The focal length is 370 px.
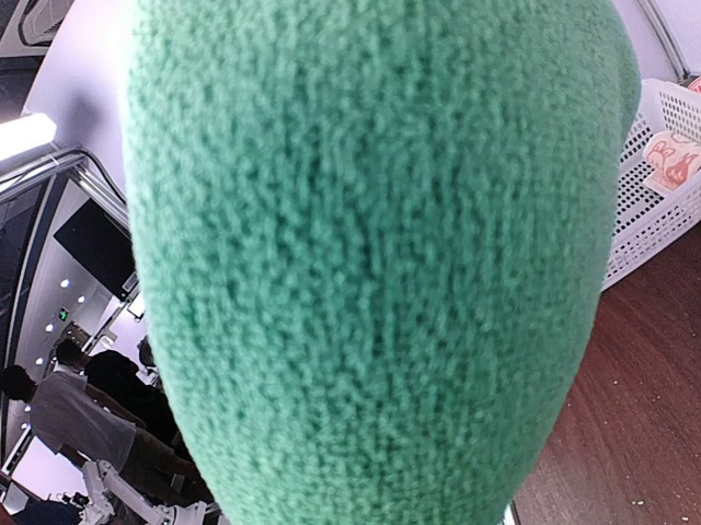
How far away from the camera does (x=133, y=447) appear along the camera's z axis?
5.836ft

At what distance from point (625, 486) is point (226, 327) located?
1.318ft

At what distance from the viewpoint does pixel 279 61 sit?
0.04m

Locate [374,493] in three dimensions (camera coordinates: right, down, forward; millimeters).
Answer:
(3, 41, 56)

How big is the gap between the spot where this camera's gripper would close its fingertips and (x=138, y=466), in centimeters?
264.7

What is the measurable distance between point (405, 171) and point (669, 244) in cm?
51.1

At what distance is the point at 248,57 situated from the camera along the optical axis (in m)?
0.04

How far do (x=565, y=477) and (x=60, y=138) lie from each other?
984 millimetres

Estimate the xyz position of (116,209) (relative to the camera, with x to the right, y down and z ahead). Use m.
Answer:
(-0.482, -0.103, 0.638)

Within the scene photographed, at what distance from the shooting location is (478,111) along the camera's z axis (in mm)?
45

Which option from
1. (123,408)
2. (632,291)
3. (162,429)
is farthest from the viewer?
(162,429)

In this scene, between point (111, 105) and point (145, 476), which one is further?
point (145, 476)

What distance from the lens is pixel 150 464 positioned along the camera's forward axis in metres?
2.06

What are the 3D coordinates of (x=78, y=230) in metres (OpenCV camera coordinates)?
(-0.598, -0.065, 0.644)

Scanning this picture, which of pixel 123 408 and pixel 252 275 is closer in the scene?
pixel 252 275

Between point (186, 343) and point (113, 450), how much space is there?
2399 mm

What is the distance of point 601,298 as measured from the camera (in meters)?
0.42

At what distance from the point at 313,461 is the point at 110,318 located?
4232mm

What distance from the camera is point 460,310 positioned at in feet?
0.17

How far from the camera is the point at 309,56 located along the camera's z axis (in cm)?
4.1

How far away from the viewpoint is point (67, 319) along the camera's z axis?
3722mm

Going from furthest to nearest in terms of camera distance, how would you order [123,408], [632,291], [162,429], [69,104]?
[162,429]
[123,408]
[69,104]
[632,291]

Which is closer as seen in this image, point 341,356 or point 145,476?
point 341,356

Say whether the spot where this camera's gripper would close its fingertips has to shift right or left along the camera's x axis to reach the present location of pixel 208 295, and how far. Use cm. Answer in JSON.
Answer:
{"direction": "left", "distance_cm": 2.2}

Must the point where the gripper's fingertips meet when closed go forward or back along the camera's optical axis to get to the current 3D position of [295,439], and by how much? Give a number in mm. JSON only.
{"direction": "back", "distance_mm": 39}

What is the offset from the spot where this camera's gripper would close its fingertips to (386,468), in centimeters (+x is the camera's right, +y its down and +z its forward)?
(0.3, -2.0, -3.7)

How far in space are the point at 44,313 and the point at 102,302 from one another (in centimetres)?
81.2
